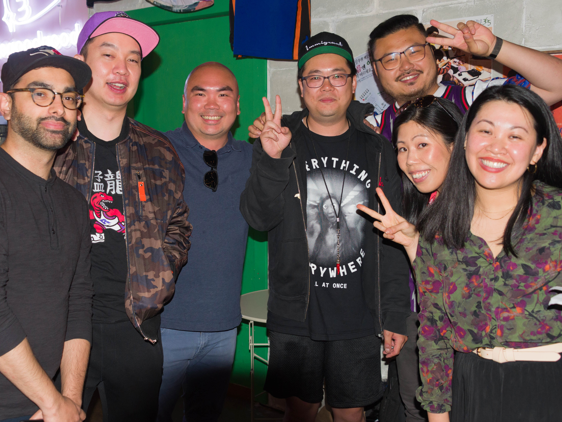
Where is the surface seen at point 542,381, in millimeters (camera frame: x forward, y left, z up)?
(1383, -814, -529)

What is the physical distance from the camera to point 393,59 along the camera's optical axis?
94.6 inches

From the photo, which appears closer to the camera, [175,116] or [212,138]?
[212,138]

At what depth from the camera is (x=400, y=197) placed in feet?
7.82

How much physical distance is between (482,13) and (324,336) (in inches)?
82.0

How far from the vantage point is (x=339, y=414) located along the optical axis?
2440 mm

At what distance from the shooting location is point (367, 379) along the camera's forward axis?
2381 millimetres

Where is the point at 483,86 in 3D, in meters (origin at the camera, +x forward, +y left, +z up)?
(2.34, -1.07, 0.65)

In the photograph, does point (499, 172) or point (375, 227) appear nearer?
point (499, 172)

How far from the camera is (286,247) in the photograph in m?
2.36

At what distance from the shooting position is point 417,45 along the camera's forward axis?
237 cm

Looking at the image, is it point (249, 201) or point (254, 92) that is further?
point (254, 92)

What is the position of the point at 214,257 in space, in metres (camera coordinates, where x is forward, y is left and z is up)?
(2.41, 0.36, -0.25)

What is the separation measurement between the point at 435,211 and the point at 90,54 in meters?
1.81

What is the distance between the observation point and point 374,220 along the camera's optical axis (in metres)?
2.41

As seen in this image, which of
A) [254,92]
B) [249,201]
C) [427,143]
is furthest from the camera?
[254,92]

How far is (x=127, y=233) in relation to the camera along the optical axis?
2.09 meters

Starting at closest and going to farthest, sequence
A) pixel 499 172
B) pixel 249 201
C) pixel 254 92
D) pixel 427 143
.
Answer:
pixel 499 172, pixel 427 143, pixel 249 201, pixel 254 92

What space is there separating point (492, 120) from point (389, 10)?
5.57 ft

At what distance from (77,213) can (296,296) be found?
112 cm

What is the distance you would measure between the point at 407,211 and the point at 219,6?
237 centimetres

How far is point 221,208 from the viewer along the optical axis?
2447 mm

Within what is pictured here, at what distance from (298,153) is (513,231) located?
3.97 feet
